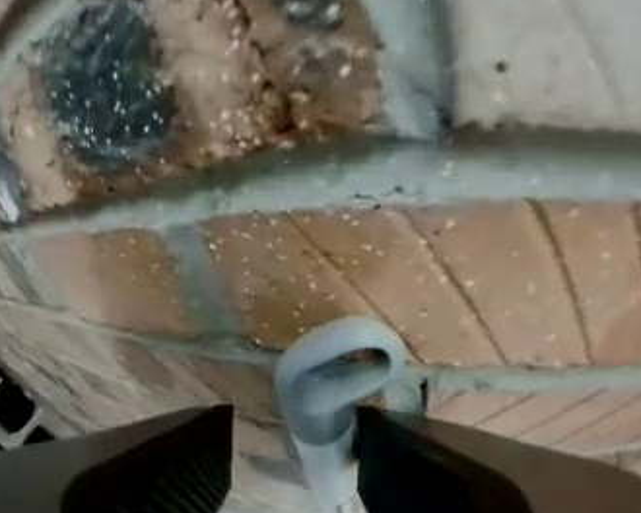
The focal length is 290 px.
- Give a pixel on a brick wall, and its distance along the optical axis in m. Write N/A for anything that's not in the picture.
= column 498, row 65, 0.037 m
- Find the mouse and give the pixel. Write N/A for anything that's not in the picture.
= N/A
